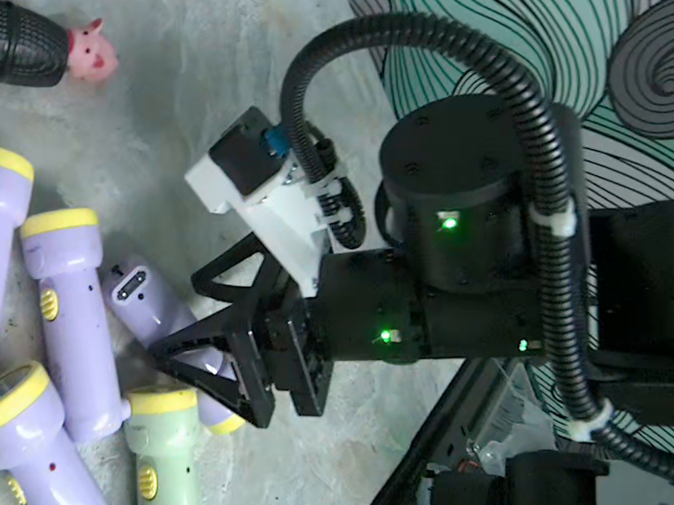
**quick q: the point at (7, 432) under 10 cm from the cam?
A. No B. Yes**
A. No

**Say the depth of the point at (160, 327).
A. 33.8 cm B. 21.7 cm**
A. 33.8 cm

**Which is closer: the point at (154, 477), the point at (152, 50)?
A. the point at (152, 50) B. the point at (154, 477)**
B. the point at (154, 477)

